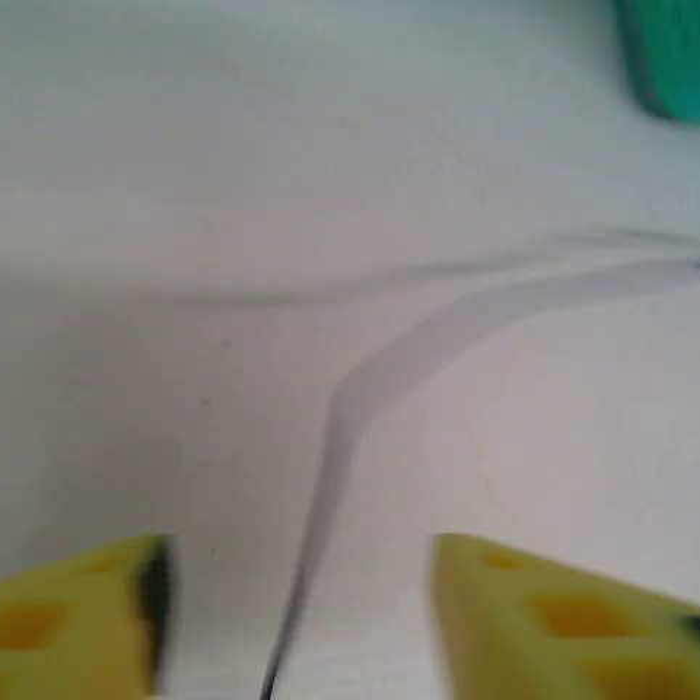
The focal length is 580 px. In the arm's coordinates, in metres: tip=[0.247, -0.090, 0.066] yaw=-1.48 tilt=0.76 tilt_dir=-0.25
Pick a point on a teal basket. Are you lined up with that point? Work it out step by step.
Teal basket: pixel (690, 50)
Going straight down, the gripper lands at: (237, 543)
Gap right in the picture ≈ 0.142 m
Gap up in the picture ≈ 0.152 m
Picture right, in the arm's axes = (cos(yaw), sin(yaw)) = (cos(-1.48), sin(-1.48)) = (0.091, -0.996)
Picture up, in the arm's axes = (-sin(yaw), cos(yaw)) = (0.996, 0.091)
Move = gap right · picture right + gap up · picture up = 0.142 · (0.091, -0.996) + 0.152 · (0.996, 0.091) = (0.164, -0.128) m
Goal = tip + move = (0.247, -0.090) + (0.164, -0.128) = (0.411, -0.218) m
Length of the move = √(0.164² + (-0.128)²) = 0.208 m
Lined up (within 0.02 m)? 0.208 ≥ 0.02, so no
